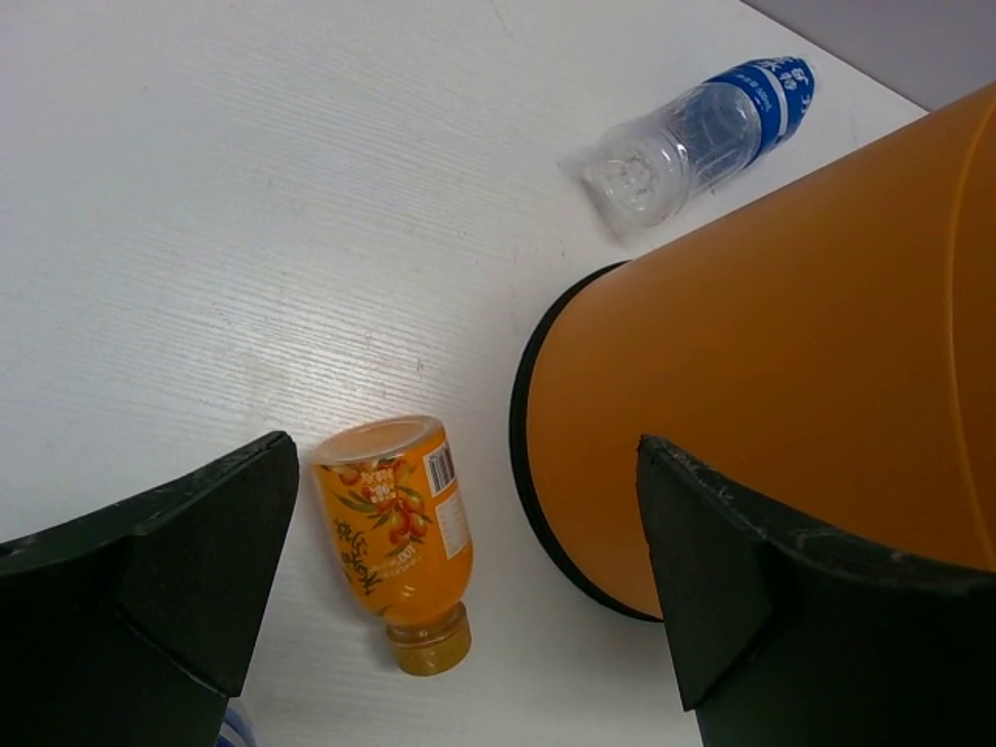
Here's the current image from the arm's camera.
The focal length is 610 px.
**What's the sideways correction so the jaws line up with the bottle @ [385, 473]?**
0.037 m to the left.

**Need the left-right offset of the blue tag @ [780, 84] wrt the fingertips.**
0.193 m to the right.

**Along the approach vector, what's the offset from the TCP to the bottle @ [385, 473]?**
0.048 m.

